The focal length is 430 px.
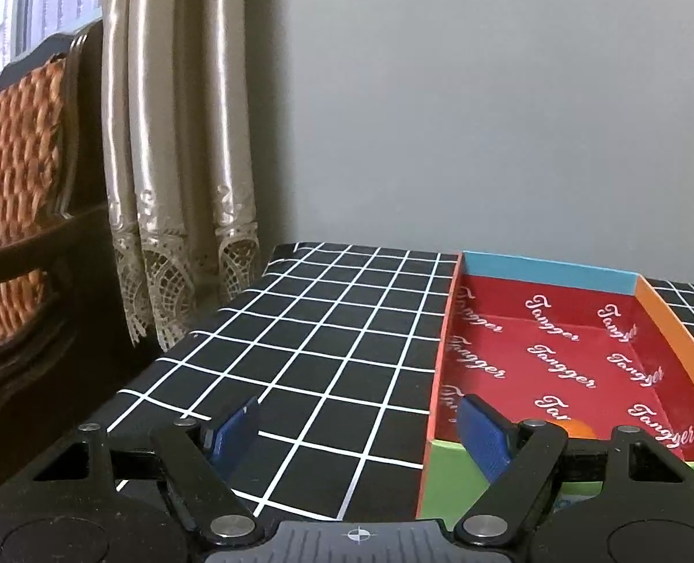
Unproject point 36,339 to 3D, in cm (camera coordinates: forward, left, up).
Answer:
(52.6, 47.6, -8.4)

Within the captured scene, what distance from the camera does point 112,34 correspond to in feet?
1.435

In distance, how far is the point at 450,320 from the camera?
0.247 metres

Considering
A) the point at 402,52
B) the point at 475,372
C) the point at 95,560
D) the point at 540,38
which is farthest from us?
the point at 402,52

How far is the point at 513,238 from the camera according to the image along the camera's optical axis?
1.750 feet

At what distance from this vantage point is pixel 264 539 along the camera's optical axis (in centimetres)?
5.6

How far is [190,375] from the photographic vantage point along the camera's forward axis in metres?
0.287

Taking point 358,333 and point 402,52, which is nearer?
point 358,333

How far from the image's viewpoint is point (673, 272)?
461mm

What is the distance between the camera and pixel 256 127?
60.5cm

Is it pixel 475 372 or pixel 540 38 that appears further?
pixel 540 38

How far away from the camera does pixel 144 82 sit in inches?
17.80

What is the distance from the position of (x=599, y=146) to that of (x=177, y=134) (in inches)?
21.47

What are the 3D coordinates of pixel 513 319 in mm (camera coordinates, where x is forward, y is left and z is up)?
(351, -144, -32)

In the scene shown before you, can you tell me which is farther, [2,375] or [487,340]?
[2,375]

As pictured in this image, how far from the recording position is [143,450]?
83 millimetres

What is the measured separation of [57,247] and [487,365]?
55.6cm

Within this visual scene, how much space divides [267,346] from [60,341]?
17.53 inches

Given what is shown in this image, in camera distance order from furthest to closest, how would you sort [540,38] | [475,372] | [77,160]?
1. [77,160]
2. [540,38]
3. [475,372]

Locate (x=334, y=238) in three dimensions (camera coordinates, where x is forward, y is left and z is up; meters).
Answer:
(0.625, 0.019, 0.064)

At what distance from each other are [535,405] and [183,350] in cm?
26.0

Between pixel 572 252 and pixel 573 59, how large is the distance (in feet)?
0.834

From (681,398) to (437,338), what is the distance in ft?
0.634
